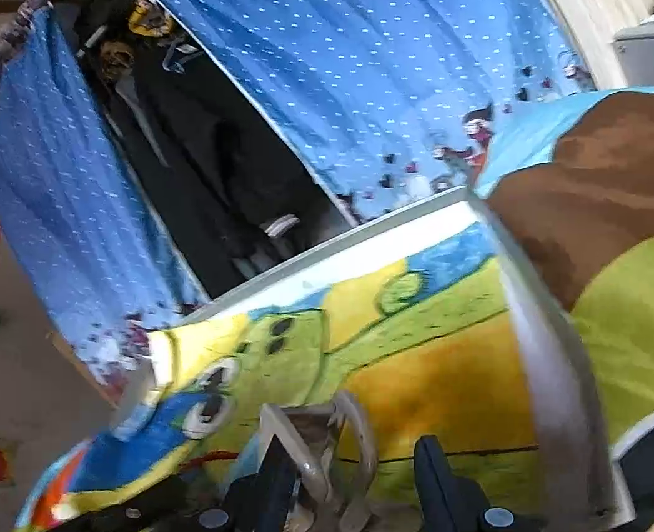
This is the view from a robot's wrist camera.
In this image, the depth of pixel [137, 264] is roughly 953 millimetres.
From pixel [289, 315] to pixel [137, 264] it is 794 millimetres.
Between pixel [376, 160] and pixel [532, 90], the lens is nearest to pixel [532, 90].
In camera coordinates, pixel [289, 315] has a depth of 323 millimetres.
The distance between the lens and pixel [119, 136] is 853 millimetres.
